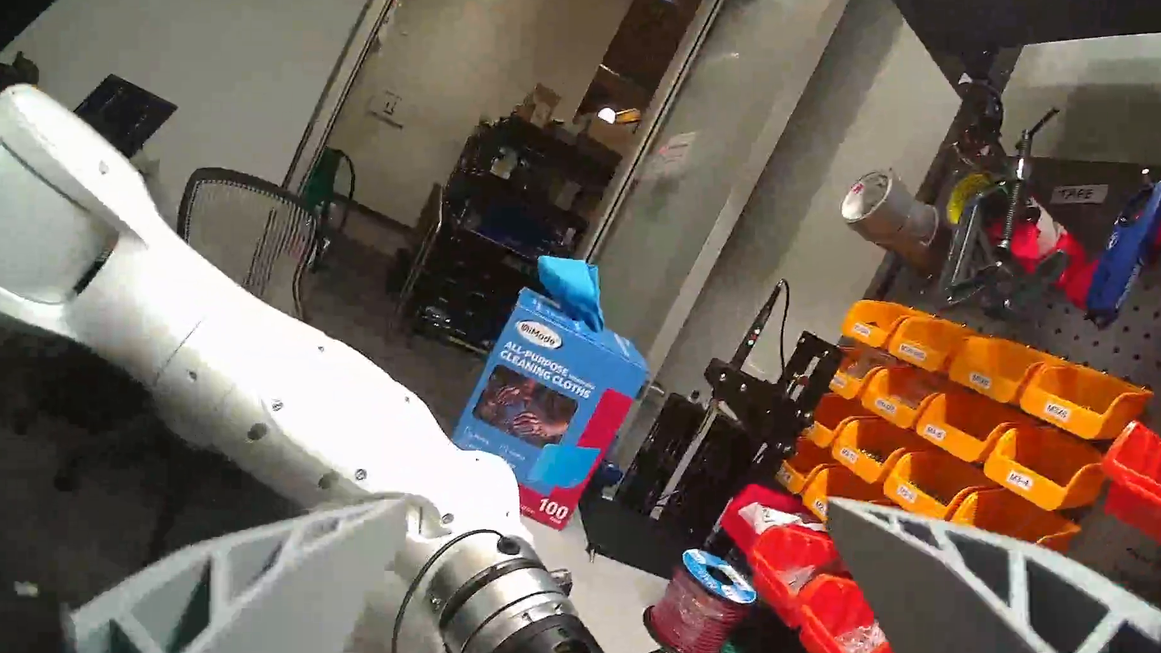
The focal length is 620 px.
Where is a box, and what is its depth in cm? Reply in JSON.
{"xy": [557, 388], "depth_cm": 73.9}
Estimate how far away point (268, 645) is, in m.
0.070
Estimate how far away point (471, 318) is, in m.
4.137
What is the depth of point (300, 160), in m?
2.109
